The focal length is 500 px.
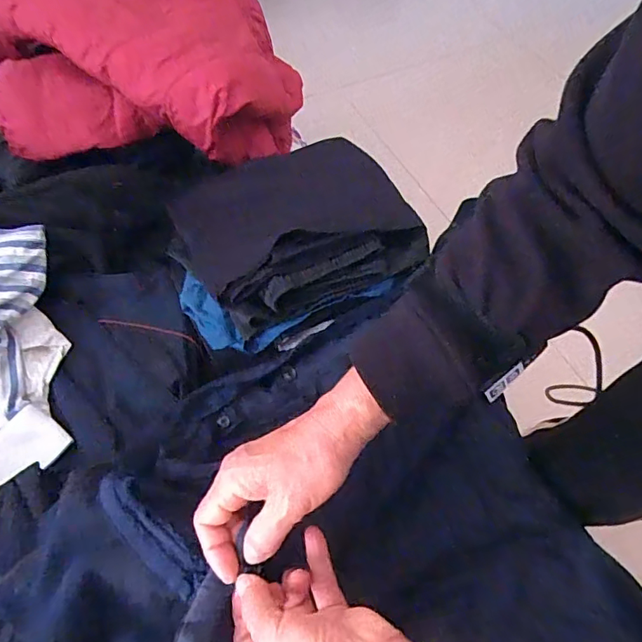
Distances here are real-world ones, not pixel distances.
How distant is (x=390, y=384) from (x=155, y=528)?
12.87 inches

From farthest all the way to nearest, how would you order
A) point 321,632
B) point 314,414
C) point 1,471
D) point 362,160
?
point 362,160 → point 1,471 → point 314,414 → point 321,632

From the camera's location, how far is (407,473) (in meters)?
0.61

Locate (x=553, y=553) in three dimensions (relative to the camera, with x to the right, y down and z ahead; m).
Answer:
(0.259, 0.258, 0.580)

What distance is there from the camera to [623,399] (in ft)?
1.92

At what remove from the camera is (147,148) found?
74.4cm

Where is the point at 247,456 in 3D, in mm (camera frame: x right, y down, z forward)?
(-51, 93, 347)

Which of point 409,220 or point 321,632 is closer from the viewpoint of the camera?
point 321,632

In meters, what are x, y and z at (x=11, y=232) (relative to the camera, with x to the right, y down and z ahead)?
(-0.387, -0.111, 0.611)

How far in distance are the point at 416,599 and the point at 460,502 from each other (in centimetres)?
11.6

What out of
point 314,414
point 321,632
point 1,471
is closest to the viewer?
point 321,632

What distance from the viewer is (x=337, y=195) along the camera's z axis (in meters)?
0.62

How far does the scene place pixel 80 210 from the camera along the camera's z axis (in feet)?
2.23

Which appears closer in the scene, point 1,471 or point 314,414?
point 314,414

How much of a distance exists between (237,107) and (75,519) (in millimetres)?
555

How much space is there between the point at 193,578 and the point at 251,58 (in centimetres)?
68.6

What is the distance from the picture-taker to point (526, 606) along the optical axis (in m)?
0.55

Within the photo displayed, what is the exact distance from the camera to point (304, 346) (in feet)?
1.88

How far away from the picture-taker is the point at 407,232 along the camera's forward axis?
1.978ft

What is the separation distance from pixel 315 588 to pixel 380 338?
0.30 metres

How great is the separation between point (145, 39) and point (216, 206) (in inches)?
10.24

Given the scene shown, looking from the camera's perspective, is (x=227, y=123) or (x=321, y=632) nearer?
(x=321, y=632)

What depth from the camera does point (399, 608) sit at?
1.823ft
